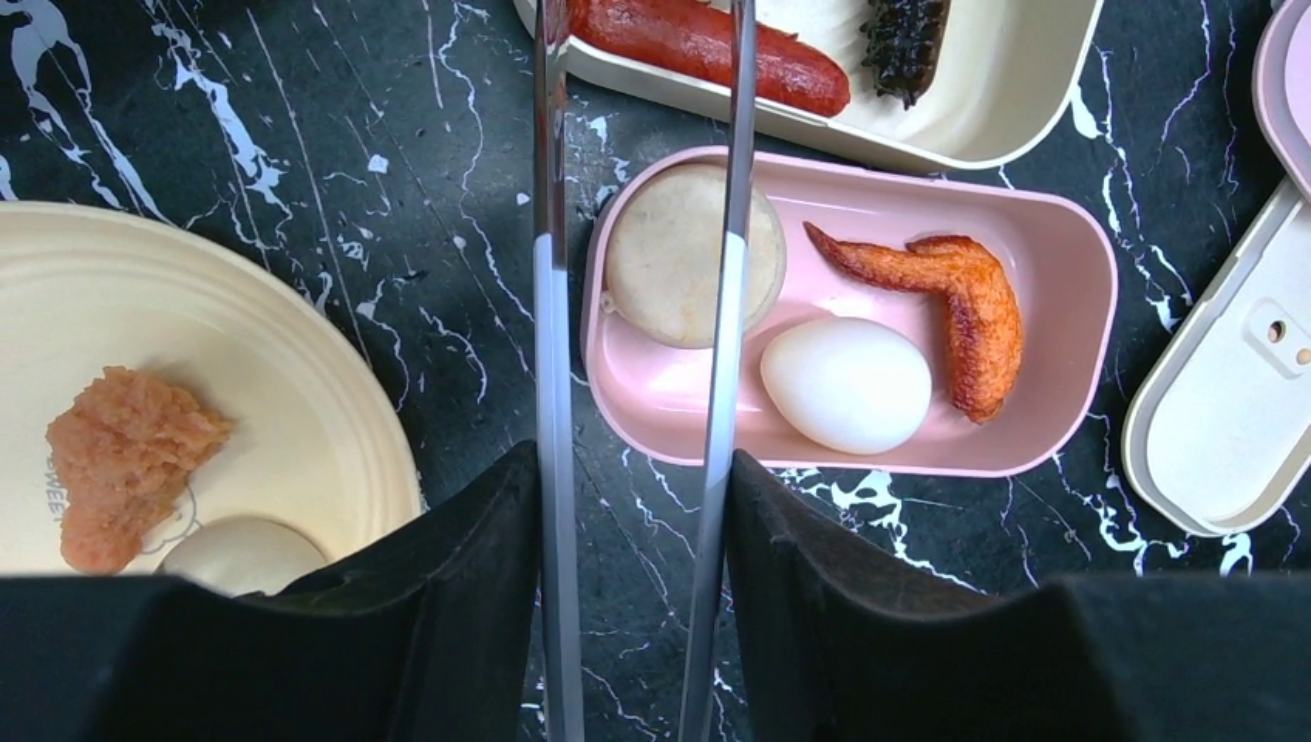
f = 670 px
Find the true width of the white egg near [844, 370]. The span of the white egg near [844, 370] from edge to edge is 58 mm.
How far is the yellow plate from where the picture was taken? In this image, the depth of the yellow plate is roughly 205 mm.
Calculate the distance from the white egg near [844, 370] to the pink tray near [1039, 232]. Going straight from the white egg near [844, 370] to the pink tray near [1039, 232] covers 97 mm.
The round tan bun and the pink tray near [1039, 232]: which is further from the camera? Depth comparison of the round tan bun and the pink tray near [1039, 232]: the farther is the pink tray.
depth from camera for the white egg near [844, 370] From the viewpoint of this photo, the white egg near [844, 370] is 224 mm away.
